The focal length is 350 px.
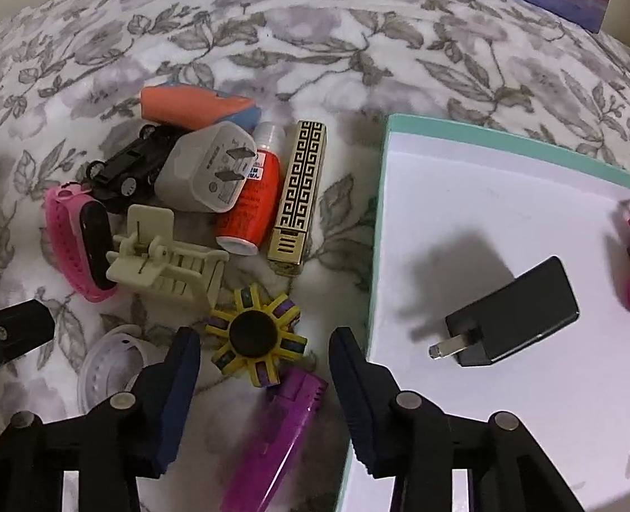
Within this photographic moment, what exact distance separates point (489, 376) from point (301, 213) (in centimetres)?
12.3

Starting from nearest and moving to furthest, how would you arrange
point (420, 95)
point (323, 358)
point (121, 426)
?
point (121, 426), point (323, 358), point (420, 95)

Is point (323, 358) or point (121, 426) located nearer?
point (121, 426)

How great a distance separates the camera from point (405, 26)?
0.226 meters

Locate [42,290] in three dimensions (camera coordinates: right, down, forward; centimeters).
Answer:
(-16.8, 2.3, 16.4)

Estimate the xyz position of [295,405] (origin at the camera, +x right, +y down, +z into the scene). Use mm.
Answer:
(-7, 64, 139)

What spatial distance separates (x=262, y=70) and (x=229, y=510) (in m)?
0.262

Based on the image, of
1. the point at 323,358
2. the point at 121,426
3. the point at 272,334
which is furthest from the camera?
the point at 323,358

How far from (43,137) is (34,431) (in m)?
0.262

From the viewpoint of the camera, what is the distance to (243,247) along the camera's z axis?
0.163 metres

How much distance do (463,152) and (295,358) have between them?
145 millimetres

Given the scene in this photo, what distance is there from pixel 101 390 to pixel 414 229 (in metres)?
0.186

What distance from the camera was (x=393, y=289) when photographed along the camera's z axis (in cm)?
16.3

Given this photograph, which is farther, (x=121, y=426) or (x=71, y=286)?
(x=71, y=286)

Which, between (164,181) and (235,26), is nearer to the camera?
(164,181)

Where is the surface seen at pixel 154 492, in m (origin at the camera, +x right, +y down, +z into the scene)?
(-0.075, 0.122, 0.130)

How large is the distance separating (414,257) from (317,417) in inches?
3.54

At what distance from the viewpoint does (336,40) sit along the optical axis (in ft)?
0.732

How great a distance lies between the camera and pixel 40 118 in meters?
0.205

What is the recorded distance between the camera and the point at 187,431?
0.143m

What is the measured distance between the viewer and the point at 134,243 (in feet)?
0.424

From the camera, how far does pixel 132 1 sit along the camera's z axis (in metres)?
0.269

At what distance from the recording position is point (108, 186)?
149 mm
